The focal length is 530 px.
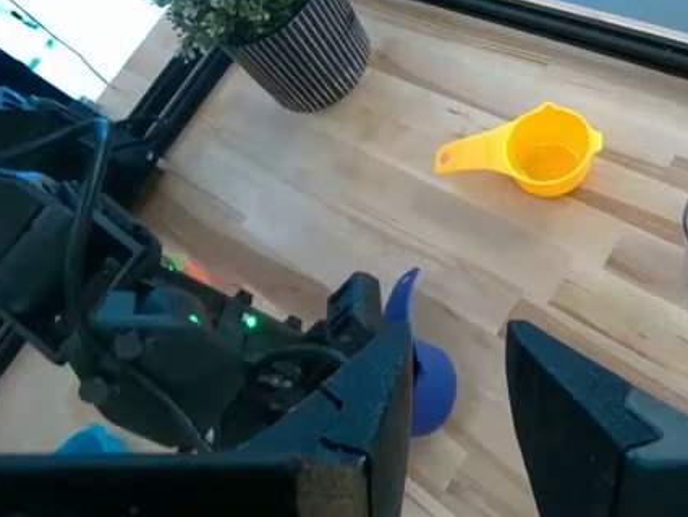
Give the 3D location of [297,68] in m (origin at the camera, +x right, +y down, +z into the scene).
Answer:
(-0.044, -0.187, 0.526)

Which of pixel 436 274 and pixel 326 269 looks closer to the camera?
pixel 436 274

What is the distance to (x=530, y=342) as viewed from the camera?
0.292 ft

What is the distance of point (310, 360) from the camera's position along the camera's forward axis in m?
0.315

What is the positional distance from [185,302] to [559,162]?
326mm

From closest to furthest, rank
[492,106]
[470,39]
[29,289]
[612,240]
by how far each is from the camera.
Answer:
[29,289]
[612,240]
[492,106]
[470,39]

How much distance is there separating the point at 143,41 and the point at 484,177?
56.8cm

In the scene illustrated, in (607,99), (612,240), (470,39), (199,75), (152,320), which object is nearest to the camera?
(152,320)

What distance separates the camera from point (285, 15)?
47.4cm

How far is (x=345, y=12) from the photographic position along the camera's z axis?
52.8 centimetres

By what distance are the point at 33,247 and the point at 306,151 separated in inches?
12.88

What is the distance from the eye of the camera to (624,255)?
1.281 feet

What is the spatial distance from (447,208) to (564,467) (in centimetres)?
41.5

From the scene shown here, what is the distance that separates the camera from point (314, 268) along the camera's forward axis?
1.705ft

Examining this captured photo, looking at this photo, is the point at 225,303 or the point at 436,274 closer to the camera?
the point at 225,303

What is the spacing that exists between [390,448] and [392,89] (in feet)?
1.717

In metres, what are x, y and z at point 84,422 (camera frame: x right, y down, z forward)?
(-0.266, 0.170, 0.585)

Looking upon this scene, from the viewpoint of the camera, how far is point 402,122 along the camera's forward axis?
0.532m

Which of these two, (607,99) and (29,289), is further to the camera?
(607,99)

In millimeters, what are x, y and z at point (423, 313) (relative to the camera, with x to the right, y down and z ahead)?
(70, 48, 453)

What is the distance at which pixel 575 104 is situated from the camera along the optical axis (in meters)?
0.451

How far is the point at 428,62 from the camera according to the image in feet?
1.783

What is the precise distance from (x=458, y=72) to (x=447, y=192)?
0.135 m
